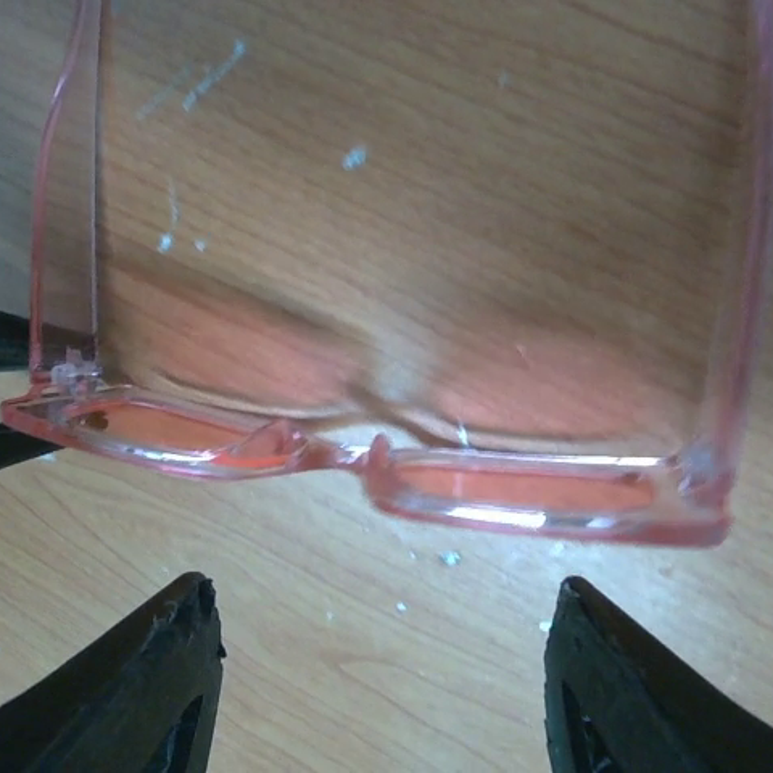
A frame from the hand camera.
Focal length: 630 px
> How much does the wrist need to advance for the fingertips to be even with the sunglasses at x=503, y=482?
It's 5.0 centimetres.
> Need the left-right offset of the sunglasses at x=503, y=482 wrt the fingertips.
Maybe 2.8 centimetres right.
